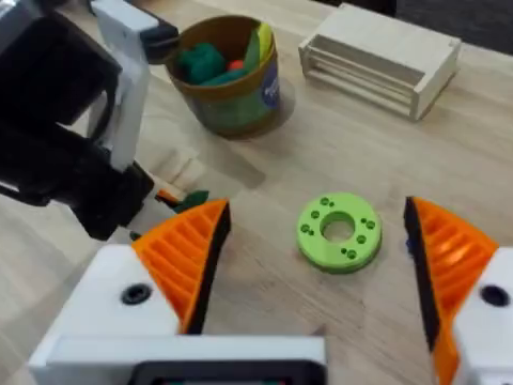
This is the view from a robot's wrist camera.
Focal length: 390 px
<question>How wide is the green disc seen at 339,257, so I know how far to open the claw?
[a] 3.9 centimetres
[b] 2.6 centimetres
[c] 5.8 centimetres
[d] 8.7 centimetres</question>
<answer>[d]</answer>
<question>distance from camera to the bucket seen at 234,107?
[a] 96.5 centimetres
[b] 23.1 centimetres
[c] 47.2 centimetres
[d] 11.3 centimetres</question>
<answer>[c]</answer>
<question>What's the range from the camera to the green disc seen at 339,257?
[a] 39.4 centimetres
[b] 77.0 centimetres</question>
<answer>[a]</answer>
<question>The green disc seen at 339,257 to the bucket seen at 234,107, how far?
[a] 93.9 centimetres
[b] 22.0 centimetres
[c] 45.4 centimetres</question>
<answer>[b]</answer>
